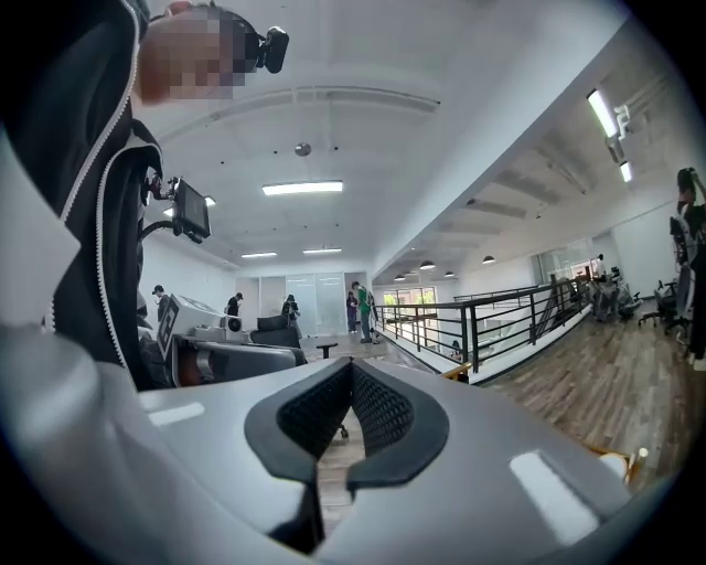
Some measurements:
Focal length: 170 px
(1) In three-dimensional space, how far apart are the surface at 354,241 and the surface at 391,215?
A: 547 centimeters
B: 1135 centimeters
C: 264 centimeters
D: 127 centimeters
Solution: C
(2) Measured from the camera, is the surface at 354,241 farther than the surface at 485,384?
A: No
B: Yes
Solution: B
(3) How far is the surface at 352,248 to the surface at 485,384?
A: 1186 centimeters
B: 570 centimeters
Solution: B
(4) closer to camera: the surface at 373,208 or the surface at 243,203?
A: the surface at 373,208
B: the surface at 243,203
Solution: B
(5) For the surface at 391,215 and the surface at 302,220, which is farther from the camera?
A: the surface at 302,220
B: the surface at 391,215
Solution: A
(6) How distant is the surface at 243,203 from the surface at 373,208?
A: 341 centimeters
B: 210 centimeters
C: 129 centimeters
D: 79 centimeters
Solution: A
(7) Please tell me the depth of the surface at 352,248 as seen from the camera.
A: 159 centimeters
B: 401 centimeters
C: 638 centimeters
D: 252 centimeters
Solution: C
